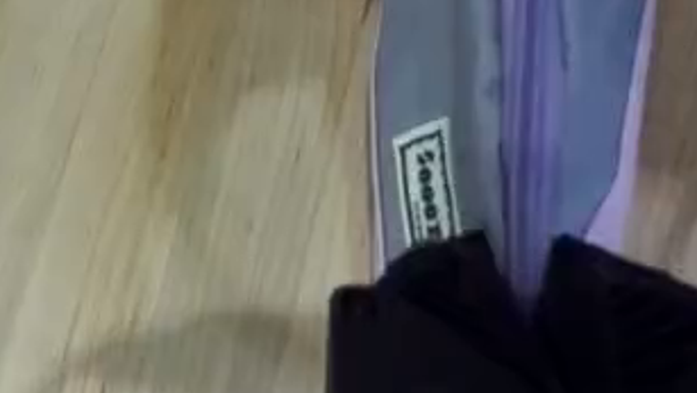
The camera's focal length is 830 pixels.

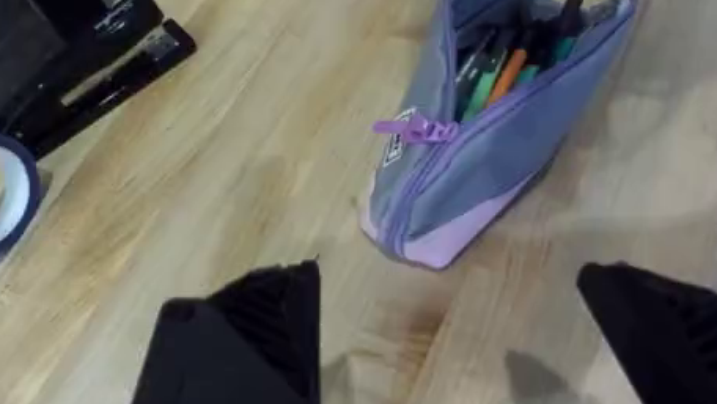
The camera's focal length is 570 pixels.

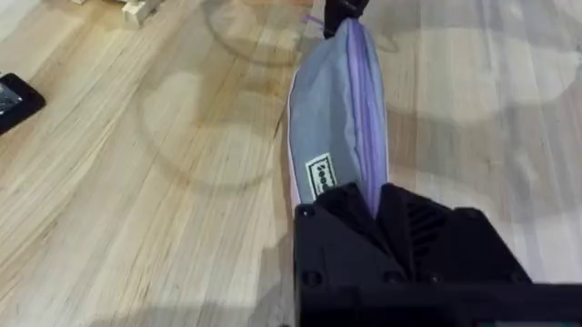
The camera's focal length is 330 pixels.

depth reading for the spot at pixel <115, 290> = 23.0 cm
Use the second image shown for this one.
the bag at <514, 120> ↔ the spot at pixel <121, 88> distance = 33.2 cm
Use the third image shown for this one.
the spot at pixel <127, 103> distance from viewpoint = 30.4 cm
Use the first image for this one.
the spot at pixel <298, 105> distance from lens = 29.1 cm
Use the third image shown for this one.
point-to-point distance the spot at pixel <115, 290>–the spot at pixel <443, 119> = 33.5 cm
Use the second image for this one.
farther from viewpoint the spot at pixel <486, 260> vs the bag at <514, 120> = The spot at pixel <486, 260>
